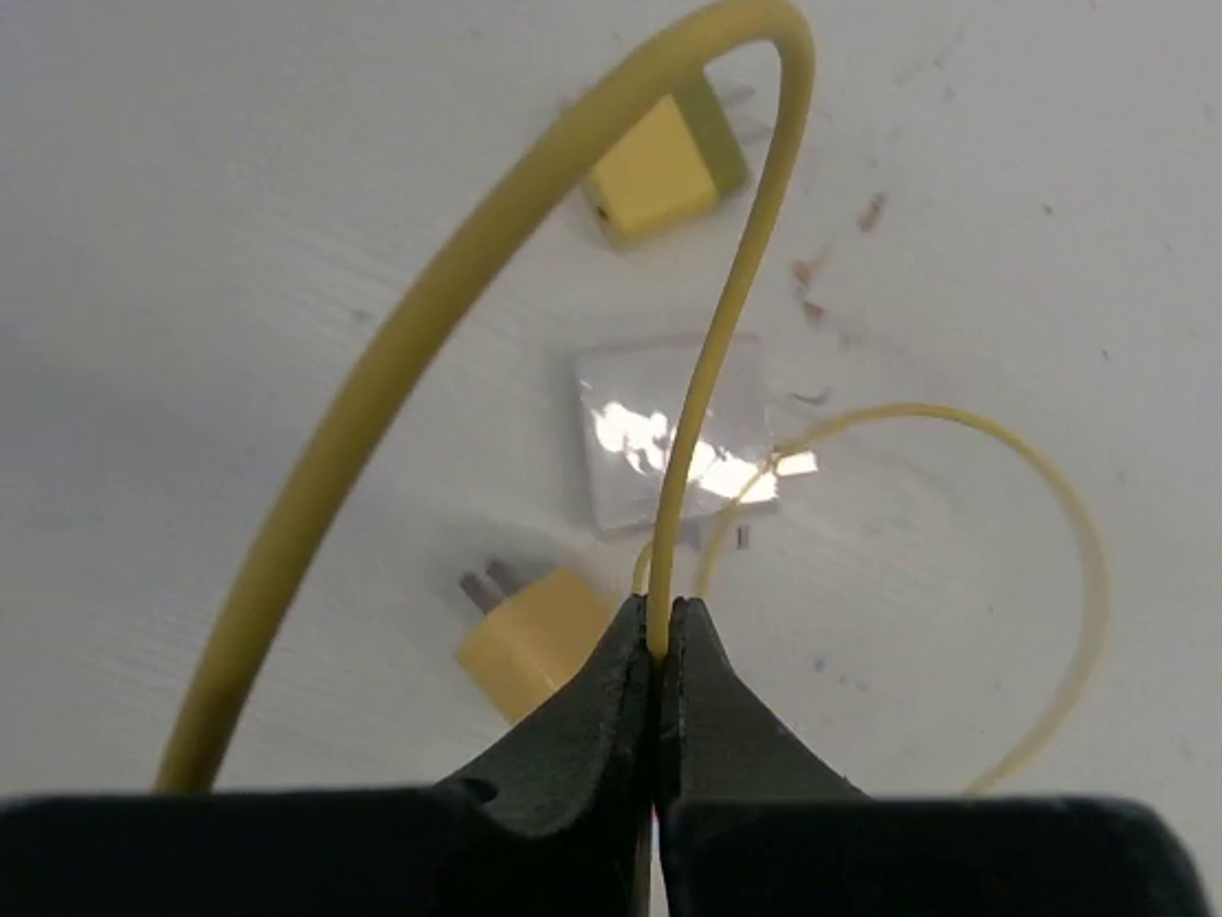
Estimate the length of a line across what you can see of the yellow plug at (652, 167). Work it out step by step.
Physical size ~ 4.7 cm
Edge pixels: (589, 199), (730, 129)
Size in the image = sqrt((730 - 589)**2 + (199 - 129)**2) = 157 px
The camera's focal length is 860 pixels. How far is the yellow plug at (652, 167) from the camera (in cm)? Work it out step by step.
Distance = focal length * physical size / size in the image = 860 * 4.7 / 157 = 25.7 cm
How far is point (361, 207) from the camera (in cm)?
25.2
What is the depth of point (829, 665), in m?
0.29
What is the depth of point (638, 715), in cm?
9.4
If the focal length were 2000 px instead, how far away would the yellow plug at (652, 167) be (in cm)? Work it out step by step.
Distance = focal length * physical size / size in the image = 2000 * 4.7 / 157 = 59.9 cm
